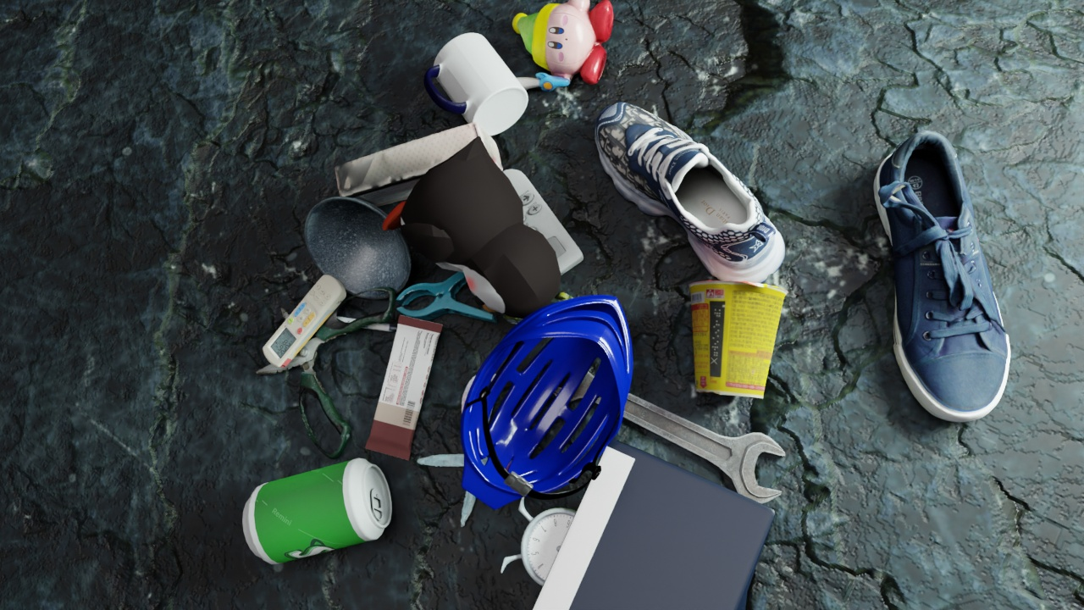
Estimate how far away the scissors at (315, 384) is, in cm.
91.2
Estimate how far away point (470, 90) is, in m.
0.90
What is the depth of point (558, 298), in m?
0.86
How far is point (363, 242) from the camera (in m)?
0.90
